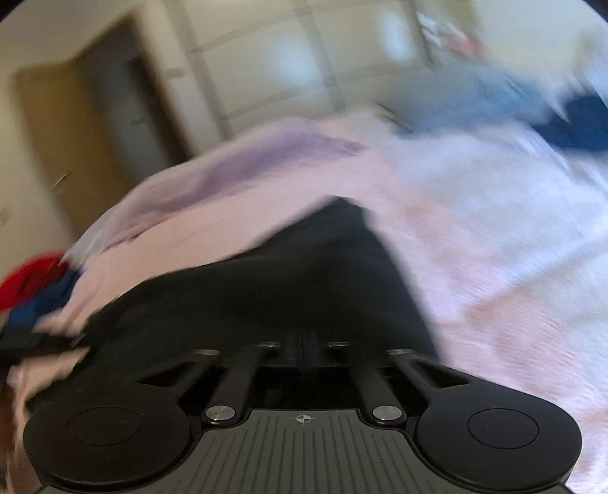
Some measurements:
Estimate depth: the spot at (x=114, y=195).
Answer:
1.801m
From the camera, how far is the spot at (x=308, y=184)?
Answer:
0.508m
From the spot at (x=114, y=195), how far is the spot at (x=499, y=278)?
Answer:
2.362m
Distance from camera to the spot at (x=499, y=278): does it exceed 0.1m? Yes or no?
Answer:
Yes
Is the spot at (x=285, y=24) more than 0.8m from where the picture was taken? Yes or no?
Answer:
Yes
please estimate depth for the spot at (x=134, y=219)
Answer:
0.642m
The spot at (x=143, y=125): less than 5m from camera? Yes or no?
Answer:
Yes
